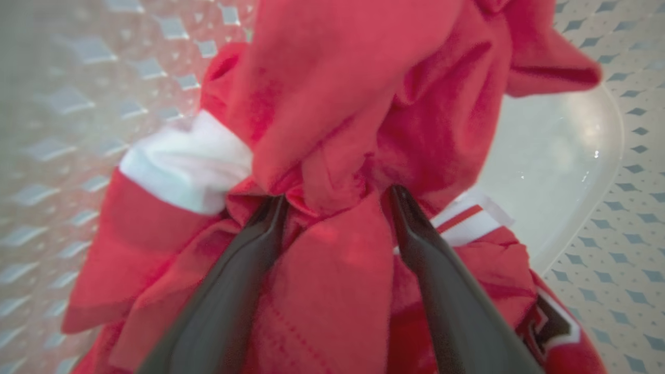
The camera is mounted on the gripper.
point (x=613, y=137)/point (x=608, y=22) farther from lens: Point (x=613, y=137).
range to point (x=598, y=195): 151 mm.
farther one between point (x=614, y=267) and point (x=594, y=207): Point (x=594, y=207).
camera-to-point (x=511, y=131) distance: 155 mm.
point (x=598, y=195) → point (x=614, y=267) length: 45 mm.
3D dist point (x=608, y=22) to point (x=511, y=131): 66 mm.
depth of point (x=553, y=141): 156 mm.
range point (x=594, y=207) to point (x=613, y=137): 44 mm.
